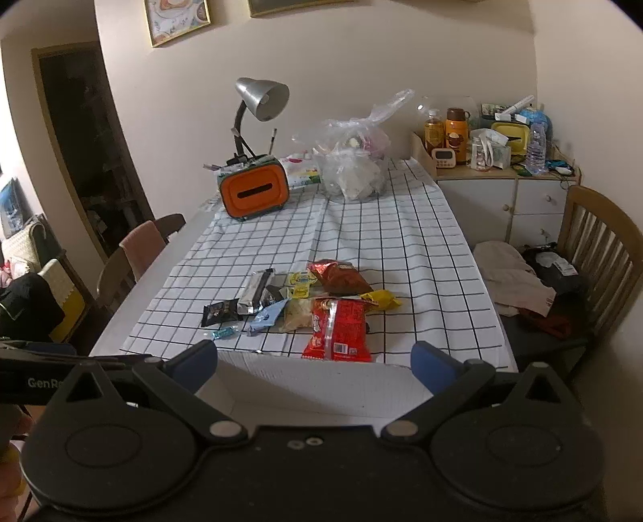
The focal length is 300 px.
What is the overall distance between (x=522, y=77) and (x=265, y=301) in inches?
50.22

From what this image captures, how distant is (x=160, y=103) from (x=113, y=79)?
1.082 ft

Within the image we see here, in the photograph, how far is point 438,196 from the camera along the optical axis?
2.487 feet

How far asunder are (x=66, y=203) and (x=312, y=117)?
1912 millimetres

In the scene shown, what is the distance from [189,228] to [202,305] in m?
0.41

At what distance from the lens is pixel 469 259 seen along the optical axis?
531mm

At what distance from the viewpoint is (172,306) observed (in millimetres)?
570

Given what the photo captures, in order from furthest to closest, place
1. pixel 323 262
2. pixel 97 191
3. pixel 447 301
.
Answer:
pixel 97 191 → pixel 323 262 → pixel 447 301

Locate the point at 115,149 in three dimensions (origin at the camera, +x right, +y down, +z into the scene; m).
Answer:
(-2.050, -1.258, 2.338)

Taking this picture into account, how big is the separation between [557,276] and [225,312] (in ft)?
3.22

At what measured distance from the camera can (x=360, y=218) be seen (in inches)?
28.75

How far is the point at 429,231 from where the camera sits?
0.63 meters

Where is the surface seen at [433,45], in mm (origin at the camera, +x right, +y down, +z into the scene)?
(430, -845, 808)

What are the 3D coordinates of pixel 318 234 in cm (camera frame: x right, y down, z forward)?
(0.3, -8.9, 69.2)

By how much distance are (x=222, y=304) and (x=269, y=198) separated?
39.8 cm

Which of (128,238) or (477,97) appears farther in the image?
(477,97)

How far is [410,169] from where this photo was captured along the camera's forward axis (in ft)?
3.08

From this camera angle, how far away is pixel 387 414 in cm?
31.4

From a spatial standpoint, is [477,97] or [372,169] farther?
[477,97]

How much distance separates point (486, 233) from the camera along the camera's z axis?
90.4cm

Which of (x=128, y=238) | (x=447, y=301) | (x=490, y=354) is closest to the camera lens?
(x=490, y=354)

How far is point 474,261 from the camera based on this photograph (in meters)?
0.52

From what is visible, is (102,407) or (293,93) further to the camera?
(293,93)
